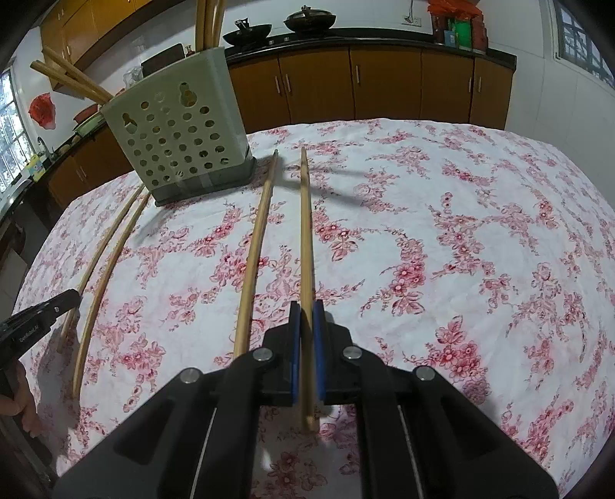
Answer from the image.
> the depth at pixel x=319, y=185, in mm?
Approx. 213 mm.
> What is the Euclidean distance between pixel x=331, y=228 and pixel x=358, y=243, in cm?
Approx. 2.5 cm.
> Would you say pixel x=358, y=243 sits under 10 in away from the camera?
Yep.
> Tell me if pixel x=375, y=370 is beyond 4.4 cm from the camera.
Yep.
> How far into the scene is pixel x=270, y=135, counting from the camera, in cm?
Approx. 31.1 cm.
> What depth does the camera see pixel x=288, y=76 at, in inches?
Approx. 40.4 in.
